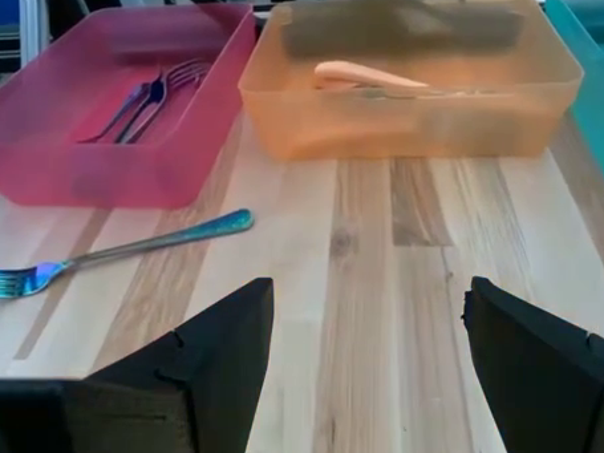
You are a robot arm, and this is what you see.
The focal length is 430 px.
the surface at (24, 206) farther than the surface at (270, 93) by - 5 cm
the surface at (531, 35) farther than the surface at (381, 222) by - 7 cm
the surface at (410, 275) farther than the surface at (384, 385) by - 5 cm
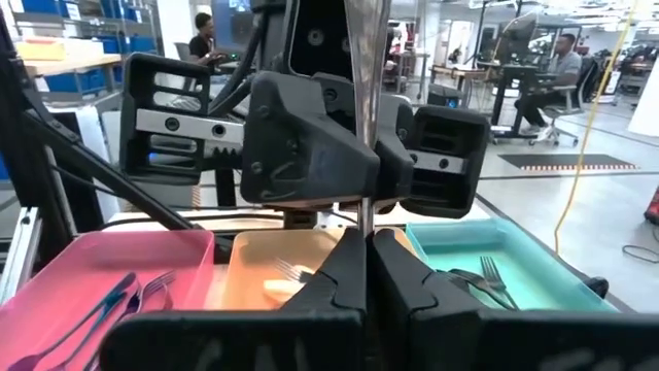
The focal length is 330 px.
the surface at (45, 208) farther than the surface at (266, 178) by - 30 cm
the surface at (611, 117) farther than the surface at (472, 266) by - 463 cm
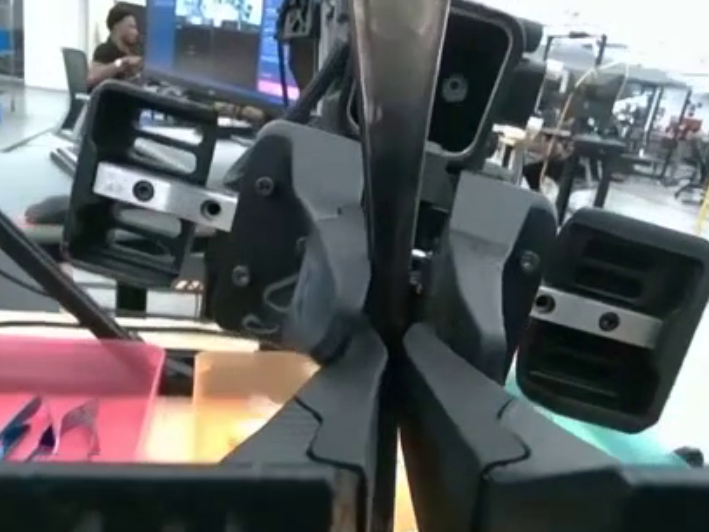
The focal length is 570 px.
the surface at (227, 410) farther than the surface at (251, 513) by - 55 cm
the surface at (594, 37) farther than the surface at (236, 224) by - 484 cm
